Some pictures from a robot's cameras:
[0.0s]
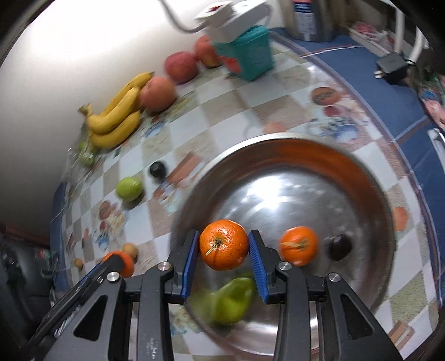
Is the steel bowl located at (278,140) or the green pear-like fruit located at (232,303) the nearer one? the green pear-like fruit
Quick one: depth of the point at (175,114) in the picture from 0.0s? around 28.5 centimetres
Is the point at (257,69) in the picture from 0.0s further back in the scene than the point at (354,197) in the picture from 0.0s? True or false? true
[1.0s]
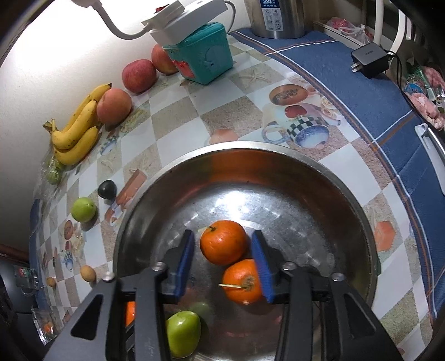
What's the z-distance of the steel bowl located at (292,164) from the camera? around 12.5 centimetres
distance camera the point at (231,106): around 19.6 centimetres
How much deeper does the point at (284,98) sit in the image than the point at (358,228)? around 8.5 centimetres
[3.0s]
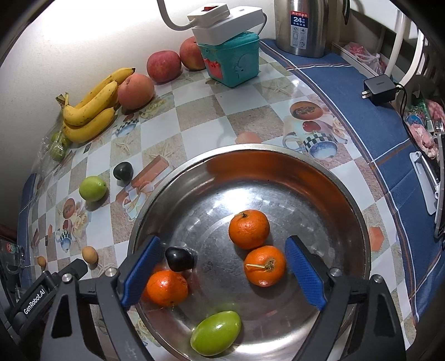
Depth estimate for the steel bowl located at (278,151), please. around 15.6 centimetres
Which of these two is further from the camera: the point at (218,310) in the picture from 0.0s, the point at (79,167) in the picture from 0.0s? the point at (79,167) in the picture from 0.0s
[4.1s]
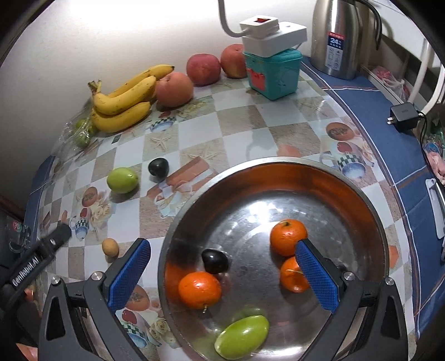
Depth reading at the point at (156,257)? around 18.6 centimetres
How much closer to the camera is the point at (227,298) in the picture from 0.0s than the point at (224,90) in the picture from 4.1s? 15.2 centimetres
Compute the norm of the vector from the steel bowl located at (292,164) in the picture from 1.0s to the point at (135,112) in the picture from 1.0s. around 28.2 centimetres
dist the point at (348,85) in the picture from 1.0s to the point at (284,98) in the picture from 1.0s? around 11.6 centimetres
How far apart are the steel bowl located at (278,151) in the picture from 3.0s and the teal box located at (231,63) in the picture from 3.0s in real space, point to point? around 16.4 centimetres
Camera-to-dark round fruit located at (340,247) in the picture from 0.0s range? around 12.6 centimetres
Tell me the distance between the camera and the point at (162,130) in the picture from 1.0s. around 21.7 centimetres
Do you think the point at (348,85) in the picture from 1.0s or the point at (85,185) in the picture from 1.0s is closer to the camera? the point at (348,85) in the picture from 1.0s
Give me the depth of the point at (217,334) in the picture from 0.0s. around 13.0 centimetres
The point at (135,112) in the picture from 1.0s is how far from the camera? around 26.0 centimetres
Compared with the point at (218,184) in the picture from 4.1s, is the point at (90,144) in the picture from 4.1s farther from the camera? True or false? true
